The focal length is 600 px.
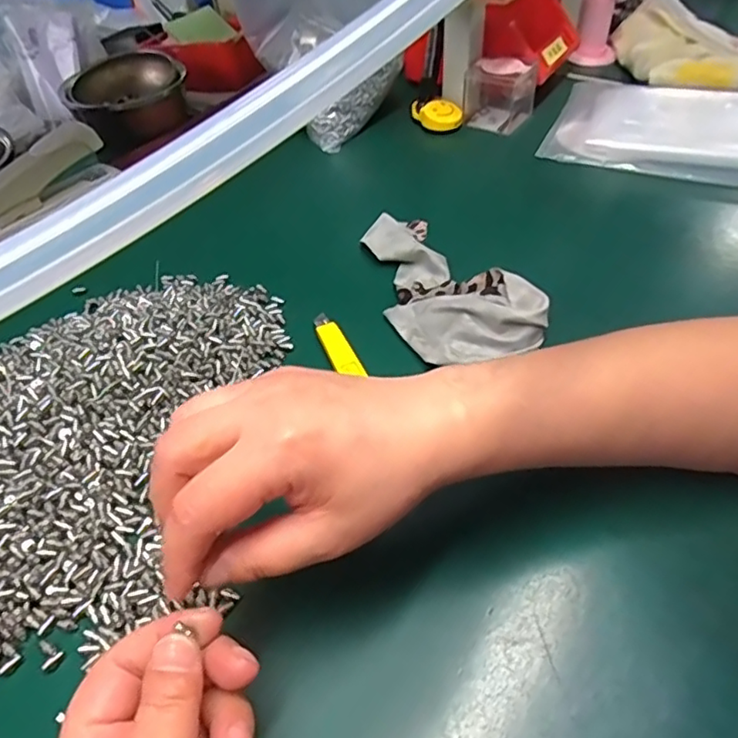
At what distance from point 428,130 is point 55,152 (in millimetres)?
357

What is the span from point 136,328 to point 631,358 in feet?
1.00

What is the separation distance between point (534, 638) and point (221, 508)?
0.16 m

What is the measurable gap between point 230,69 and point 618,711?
686 millimetres

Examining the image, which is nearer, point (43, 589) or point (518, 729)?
point (518, 729)

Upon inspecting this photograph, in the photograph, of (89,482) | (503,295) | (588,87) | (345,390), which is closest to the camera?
(345,390)

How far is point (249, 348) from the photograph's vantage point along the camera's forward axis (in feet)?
1.34

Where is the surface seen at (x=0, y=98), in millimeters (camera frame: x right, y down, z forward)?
(-405, -298, 651)

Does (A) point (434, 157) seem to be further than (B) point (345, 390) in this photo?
Yes

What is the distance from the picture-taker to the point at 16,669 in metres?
0.27

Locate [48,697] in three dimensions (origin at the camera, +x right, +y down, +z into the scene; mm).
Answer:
(-145, 148, 268)

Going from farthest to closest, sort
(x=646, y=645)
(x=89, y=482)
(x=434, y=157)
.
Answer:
(x=434, y=157) > (x=89, y=482) > (x=646, y=645)

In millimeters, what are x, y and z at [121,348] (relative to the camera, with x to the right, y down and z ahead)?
(-160, -13, 383)

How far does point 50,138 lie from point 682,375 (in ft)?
1.66

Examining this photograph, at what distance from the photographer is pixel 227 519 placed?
211 millimetres

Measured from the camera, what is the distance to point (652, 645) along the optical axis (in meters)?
0.27

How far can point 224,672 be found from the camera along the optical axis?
0.716ft

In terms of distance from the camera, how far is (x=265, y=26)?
629 mm

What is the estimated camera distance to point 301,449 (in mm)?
213

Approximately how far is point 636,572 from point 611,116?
479mm

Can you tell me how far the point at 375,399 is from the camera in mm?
244

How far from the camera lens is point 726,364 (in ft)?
0.93

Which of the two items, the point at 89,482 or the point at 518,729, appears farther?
the point at 89,482
